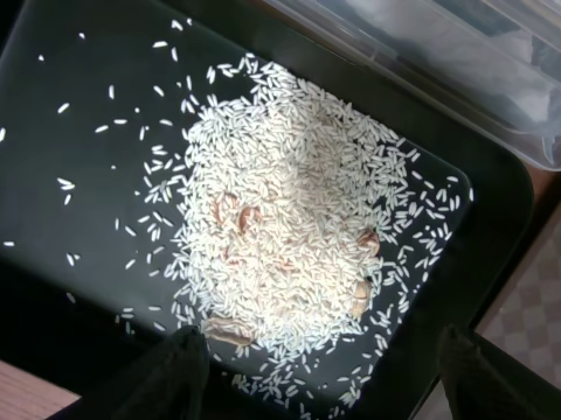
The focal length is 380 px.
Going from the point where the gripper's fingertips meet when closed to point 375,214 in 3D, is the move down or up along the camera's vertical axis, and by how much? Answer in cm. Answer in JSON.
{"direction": "up", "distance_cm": 3.2}

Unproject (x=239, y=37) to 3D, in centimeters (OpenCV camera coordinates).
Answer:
(-2.0, -8.5, 19.1)

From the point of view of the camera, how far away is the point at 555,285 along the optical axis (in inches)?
7.70

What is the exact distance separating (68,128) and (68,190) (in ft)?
0.104

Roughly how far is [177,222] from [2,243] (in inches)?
3.68

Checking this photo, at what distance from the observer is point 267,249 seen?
7.89 inches

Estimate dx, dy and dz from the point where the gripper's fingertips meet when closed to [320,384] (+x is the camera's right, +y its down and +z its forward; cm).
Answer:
(1.4, 6.5, 11.8)

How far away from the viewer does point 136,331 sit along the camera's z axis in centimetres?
21.6

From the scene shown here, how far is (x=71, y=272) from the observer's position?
21.4 cm

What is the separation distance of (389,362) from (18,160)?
8.86 inches

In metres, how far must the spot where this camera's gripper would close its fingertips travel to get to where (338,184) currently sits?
0.113

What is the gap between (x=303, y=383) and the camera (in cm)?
21.3

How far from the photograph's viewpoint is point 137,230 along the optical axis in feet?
0.681

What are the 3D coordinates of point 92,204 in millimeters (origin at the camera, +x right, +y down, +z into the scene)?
(-97, -3, 208)

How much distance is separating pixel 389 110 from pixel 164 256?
0.140 metres

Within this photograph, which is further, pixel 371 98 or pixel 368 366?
pixel 368 366

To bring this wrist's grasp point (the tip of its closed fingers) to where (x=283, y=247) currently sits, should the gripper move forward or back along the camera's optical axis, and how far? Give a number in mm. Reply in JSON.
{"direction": "forward", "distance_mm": 105}

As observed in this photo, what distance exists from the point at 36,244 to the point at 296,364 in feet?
0.502

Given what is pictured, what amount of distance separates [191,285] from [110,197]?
6.2cm

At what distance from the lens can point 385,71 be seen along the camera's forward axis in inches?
7.36

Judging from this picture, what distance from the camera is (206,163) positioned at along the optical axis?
199 mm

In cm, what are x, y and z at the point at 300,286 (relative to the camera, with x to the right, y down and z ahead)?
(1.1, 4.1, 20.2)

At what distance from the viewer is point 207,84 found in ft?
0.641
